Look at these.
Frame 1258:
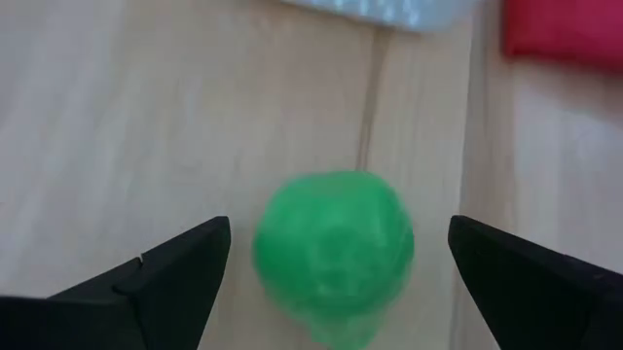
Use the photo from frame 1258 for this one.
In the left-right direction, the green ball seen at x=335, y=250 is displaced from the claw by 0.4 cm left.
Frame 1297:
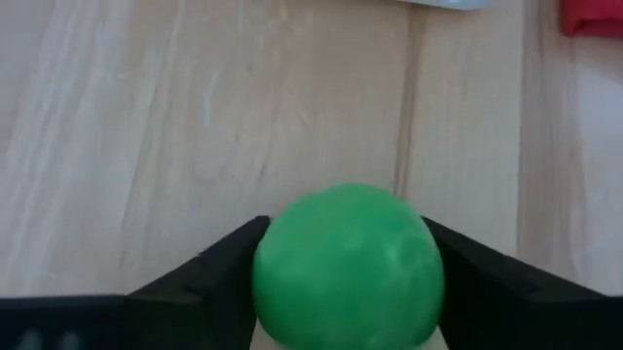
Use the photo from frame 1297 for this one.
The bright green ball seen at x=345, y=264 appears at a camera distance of 7.1 cm.
